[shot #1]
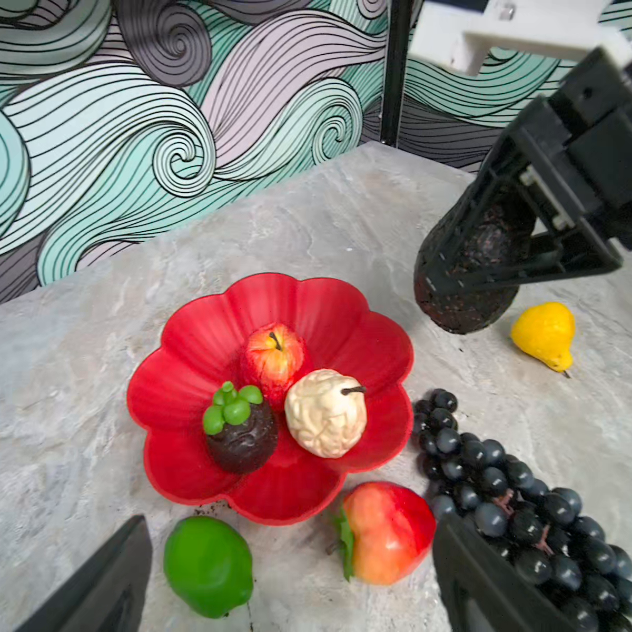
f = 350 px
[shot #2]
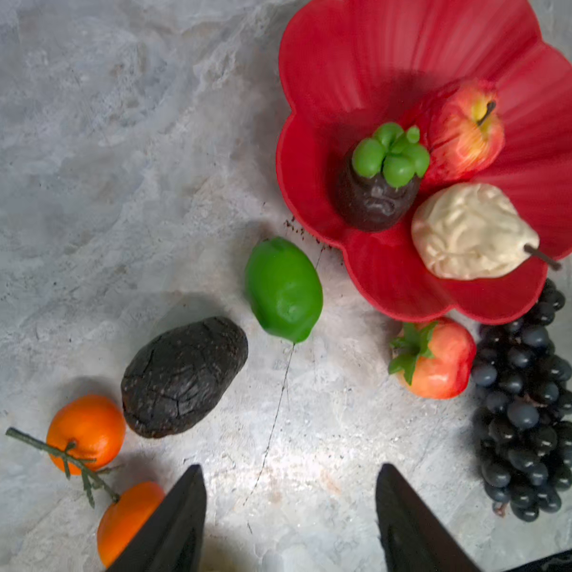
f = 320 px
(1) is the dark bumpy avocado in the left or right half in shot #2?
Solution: left
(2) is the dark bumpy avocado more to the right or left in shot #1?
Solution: right
